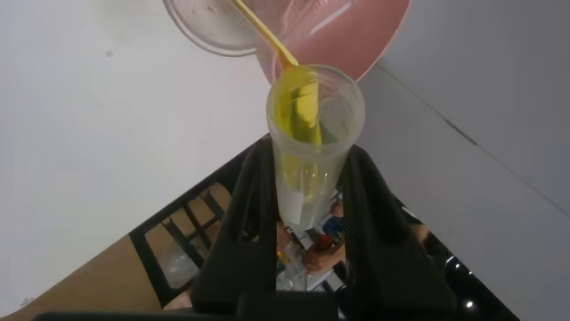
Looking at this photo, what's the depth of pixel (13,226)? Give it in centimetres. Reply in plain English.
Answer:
Estimated at 25.8 cm.
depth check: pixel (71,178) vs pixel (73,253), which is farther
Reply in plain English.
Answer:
I'd go with pixel (73,253).
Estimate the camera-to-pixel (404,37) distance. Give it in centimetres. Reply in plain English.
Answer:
Roughly 36.3 cm.
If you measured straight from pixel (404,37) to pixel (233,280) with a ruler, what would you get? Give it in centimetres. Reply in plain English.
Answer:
Around 38.4 cm, point to point.
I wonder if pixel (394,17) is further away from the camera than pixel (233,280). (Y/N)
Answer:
Y
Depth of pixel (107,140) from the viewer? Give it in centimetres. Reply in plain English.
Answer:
About 25.2 cm.
